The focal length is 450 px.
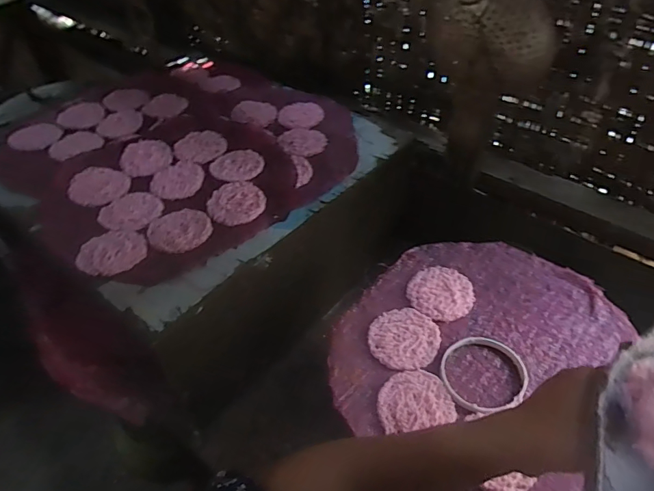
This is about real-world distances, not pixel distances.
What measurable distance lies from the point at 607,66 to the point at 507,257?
14.76 inches

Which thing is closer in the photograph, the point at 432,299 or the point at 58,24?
the point at 432,299

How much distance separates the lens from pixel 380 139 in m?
0.75

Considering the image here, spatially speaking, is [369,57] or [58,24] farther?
[58,24]

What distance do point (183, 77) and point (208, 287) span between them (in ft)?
1.77

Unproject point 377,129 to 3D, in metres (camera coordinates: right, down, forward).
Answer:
(0.086, -0.196, 0.767)

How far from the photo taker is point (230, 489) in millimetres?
303

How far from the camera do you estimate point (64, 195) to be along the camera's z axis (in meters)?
0.67

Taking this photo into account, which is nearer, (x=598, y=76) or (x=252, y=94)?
(x=598, y=76)

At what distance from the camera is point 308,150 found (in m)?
0.72

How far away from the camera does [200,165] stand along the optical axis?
2.275 ft

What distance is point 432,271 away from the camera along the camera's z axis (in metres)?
0.57

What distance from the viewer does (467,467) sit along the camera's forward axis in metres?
0.29

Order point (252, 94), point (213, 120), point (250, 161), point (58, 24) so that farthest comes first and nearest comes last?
point (58, 24)
point (252, 94)
point (213, 120)
point (250, 161)

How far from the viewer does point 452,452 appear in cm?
28.7

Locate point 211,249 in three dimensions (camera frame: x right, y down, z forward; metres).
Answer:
(-0.149, 0.006, 0.581)

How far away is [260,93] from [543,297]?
2.021 feet

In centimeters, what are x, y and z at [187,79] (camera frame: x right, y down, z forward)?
(-26.8, -31.8, 88.8)

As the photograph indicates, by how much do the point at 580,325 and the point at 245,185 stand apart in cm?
47.1

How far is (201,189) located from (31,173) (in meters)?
0.31

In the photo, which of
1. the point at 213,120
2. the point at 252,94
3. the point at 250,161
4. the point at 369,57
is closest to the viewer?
the point at 250,161

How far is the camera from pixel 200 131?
2.461 feet

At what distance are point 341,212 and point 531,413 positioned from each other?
1.420 feet
